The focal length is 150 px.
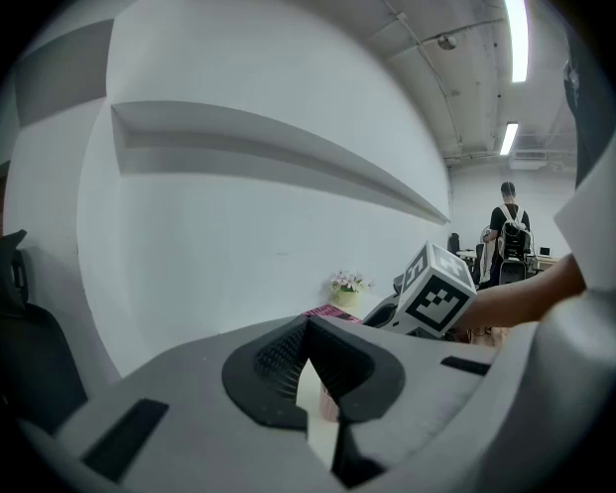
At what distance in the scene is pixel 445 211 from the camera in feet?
7.351

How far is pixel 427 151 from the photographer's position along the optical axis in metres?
1.391

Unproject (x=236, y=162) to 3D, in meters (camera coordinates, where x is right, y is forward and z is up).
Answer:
(-0.253, 0.457, 0.299)

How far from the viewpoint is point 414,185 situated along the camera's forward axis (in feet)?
3.339

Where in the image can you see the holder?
(328,399)

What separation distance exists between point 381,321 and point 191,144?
2.323ft

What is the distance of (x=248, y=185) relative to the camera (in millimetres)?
494

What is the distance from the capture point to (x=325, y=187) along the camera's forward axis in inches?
27.29

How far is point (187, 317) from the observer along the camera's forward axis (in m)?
0.410

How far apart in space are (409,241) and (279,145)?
148.8 centimetres

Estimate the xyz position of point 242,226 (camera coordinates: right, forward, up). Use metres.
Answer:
(-0.232, 0.501, 0.070)

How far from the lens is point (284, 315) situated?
0.630 m

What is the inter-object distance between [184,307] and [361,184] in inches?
41.57

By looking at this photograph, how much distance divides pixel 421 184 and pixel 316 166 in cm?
114.0

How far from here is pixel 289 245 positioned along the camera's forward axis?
61.4 cm

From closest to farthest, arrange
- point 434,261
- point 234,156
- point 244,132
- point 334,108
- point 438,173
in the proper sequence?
point 434,261 < point 244,132 < point 234,156 < point 334,108 < point 438,173

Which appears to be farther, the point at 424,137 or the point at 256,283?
the point at 424,137

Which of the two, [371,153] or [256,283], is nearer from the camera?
[256,283]
